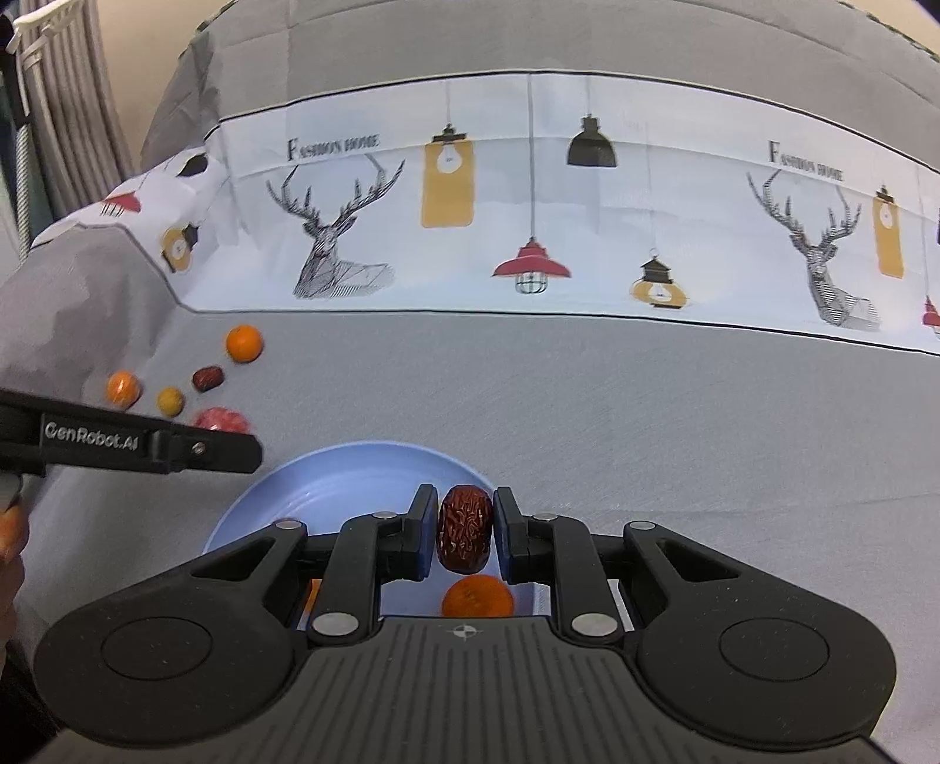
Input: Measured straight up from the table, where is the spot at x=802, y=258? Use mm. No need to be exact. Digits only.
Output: 47
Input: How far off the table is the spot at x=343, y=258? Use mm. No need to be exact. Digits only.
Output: 19
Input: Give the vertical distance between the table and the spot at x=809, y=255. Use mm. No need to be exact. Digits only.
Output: 52
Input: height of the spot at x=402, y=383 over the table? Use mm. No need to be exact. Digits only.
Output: 0
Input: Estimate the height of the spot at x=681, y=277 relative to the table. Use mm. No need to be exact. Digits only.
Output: 16
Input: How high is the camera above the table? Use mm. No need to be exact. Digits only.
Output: 240
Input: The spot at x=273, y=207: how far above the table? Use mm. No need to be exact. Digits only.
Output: 78
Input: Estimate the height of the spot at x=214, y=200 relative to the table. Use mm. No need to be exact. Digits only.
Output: 110
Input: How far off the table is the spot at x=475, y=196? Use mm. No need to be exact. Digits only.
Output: 73
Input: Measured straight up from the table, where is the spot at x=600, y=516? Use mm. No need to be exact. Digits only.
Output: 0
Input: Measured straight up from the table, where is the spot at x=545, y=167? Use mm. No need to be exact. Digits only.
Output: 105
